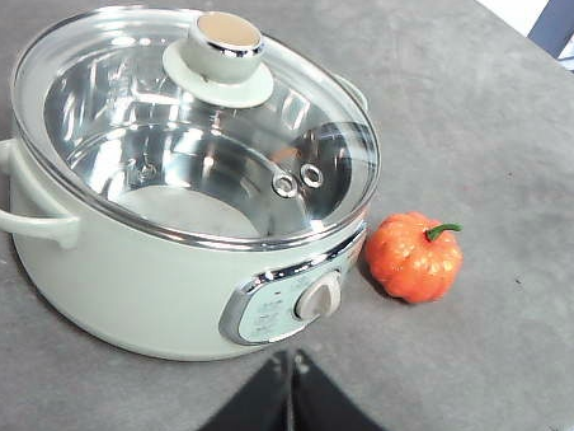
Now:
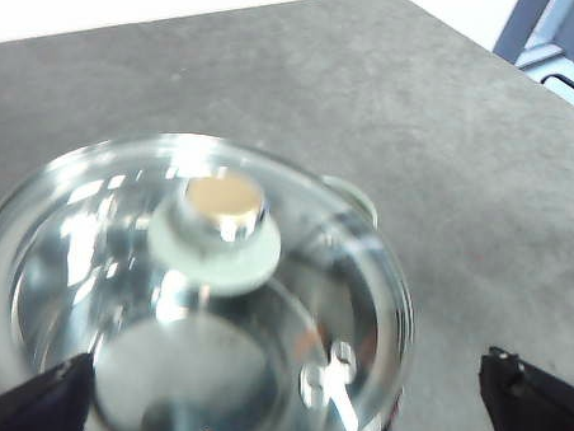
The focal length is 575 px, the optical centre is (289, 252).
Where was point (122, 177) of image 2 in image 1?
[149, 40]
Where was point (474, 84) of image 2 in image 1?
[491, 51]
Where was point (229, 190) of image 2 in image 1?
[233, 25]
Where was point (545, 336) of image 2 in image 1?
[516, 258]
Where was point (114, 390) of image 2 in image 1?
hidden
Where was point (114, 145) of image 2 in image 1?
[145, 10]
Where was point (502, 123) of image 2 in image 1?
[511, 87]
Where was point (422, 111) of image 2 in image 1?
[436, 65]
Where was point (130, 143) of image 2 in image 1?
[159, 11]
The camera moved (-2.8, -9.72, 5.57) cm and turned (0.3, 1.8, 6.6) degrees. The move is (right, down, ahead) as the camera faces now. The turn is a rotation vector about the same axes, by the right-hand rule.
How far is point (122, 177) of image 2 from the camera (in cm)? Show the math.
Same point in image 1: (149, 40)
Lens distortion: small
Without the rotation = (149, 40) rotated by (-0.3, -1.8, -6.6) degrees = (107, 60)
Parallax in y = 60 - 177 = -117 px
Pixels from centre = 60 - 252 = -192 px
Depth = (focal length · move down - pixels from centre · move ahead) / parallax = (575 · (-9.72) - (-192) · 5.57) / (-117) = (-5589 - (-1069.44)) / (-117) = -4519.56 / (-117) = 38.6 cm
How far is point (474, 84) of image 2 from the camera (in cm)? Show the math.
Same point in image 1: (491, 51)
Lens distortion: small
Without the rotation = (491, 51) rotated by (-0.3, -1.8, -6.6) degrees = (447, 36)
Parallax in y = 36 - 84 = -48 px
Pixels from centre = 36 - 252 = -216 px
Depth = (focal length · move down - pixels from centre · move ahead) / parallax = (575 · (-9.72) - (-216) · 5.57) / (-48) = (-5589 - (-1203.12)) / (-48) = -4385.88 / (-48) = 91.4 cm
